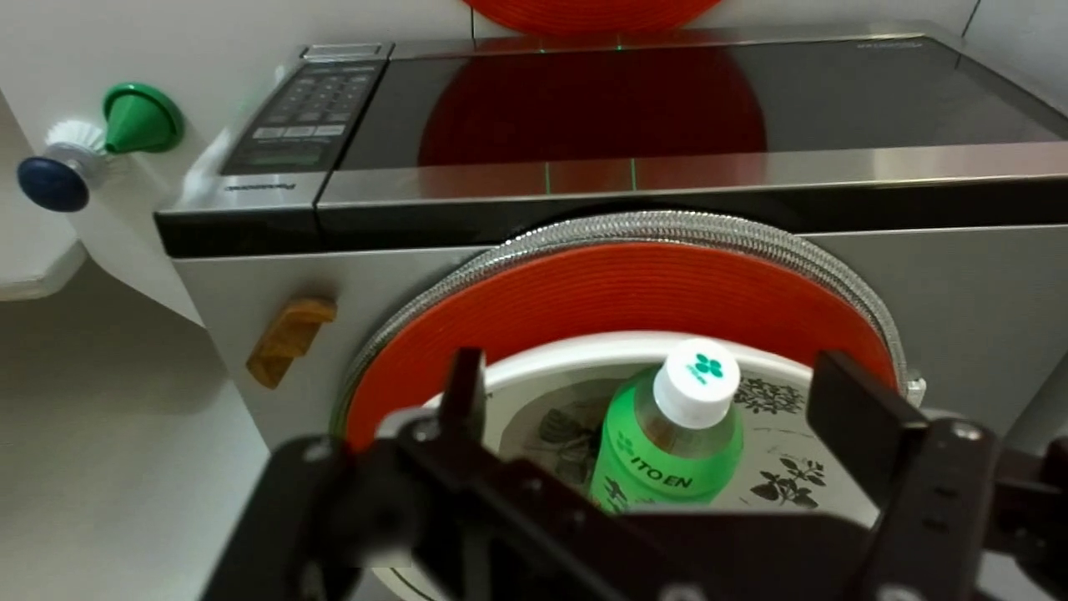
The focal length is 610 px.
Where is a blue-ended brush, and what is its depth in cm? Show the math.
Position in the image: (56, 184)
Edges: (46, 140), (89, 191)
Span in pixels = sqrt((89 - 46)^2 + (191 - 140)^2) = 67 px
True span: about 6.6 cm
Depth = focal length * true span / span in pixels = 610 * 6.6 / 67 = 60.1 cm
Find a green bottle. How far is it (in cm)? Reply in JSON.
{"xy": [671, 441], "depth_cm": 26.4}
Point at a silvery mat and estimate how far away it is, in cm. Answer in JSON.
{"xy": [667, 222], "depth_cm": 31.8}
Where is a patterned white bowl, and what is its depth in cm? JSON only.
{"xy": [584, 349], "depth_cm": 28.0}
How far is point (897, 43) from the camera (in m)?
0.49
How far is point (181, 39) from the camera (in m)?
0.56
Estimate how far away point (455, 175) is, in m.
0.34
